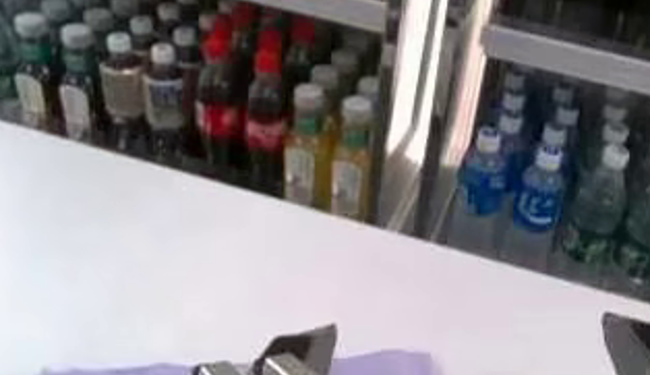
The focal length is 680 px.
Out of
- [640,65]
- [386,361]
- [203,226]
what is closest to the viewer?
[386,361]

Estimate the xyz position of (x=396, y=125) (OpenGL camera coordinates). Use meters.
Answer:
(0.083, 0.071, -0.785)

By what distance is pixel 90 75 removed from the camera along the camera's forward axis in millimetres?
1081

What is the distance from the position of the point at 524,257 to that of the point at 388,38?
37.6cm

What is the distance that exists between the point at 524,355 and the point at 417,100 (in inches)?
20.69

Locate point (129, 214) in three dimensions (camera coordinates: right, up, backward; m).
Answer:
(-0.091, -0.013, -0.348)

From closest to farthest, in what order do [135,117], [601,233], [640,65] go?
[640,65] < [601,233] < [135,117]

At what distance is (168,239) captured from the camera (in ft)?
1.095

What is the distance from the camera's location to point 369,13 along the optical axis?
0.833 metres

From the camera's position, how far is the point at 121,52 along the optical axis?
1.030 meters

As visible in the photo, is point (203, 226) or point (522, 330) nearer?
point (522, 330)

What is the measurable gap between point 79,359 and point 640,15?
70.3cm

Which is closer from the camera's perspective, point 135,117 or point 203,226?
point 203,226

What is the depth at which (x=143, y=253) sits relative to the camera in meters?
0.325

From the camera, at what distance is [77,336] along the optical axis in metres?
0.285

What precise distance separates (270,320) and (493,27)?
1.913ft

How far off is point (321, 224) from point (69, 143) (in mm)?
147

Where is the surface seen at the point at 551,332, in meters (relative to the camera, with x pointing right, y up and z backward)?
(0.101, -0.065, -0.293)

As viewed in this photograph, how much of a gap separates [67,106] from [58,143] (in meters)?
0.764

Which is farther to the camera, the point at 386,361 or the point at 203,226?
the point at 203,226

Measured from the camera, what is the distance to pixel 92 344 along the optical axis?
0.282 metres

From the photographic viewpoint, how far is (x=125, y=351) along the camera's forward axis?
0.919 ft

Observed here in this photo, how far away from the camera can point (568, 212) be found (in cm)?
88.1
